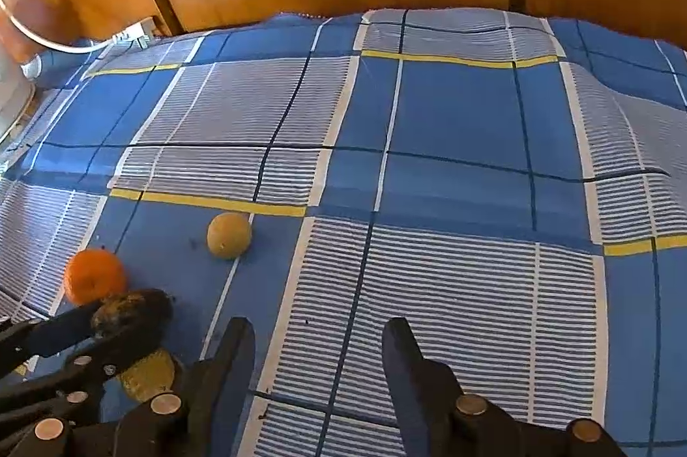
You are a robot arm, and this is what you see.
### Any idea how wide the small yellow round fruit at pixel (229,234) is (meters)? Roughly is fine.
0.03

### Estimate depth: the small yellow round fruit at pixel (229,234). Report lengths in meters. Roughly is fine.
0.23

